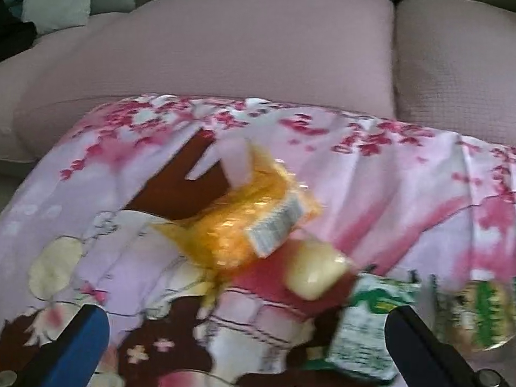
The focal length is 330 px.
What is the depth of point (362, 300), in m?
0.183
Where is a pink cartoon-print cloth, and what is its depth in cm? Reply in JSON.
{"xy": [454, 206], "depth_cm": 22.9}
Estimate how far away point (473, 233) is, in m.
0.212
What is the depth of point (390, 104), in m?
0.380
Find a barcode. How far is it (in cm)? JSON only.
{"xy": [268, 233], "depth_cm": 20.8}
